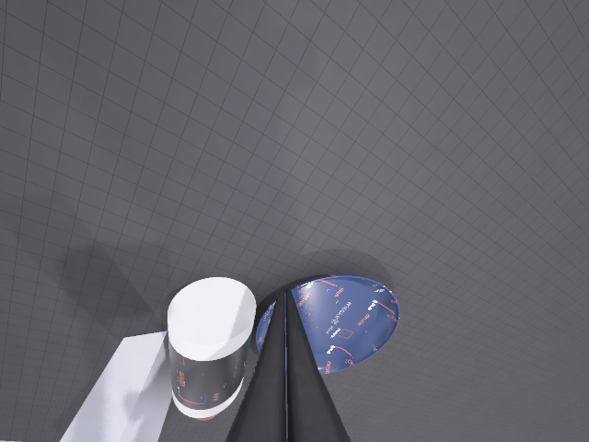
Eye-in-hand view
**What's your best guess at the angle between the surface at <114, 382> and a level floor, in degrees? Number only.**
90

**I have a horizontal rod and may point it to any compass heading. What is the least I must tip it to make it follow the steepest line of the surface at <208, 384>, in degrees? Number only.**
7

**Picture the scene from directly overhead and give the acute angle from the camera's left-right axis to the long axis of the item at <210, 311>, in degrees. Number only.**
78

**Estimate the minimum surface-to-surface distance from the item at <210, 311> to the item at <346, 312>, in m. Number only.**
0.008

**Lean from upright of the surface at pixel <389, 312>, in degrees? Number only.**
49

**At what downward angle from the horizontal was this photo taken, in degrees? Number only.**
62

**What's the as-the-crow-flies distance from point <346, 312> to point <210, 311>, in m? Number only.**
0.125

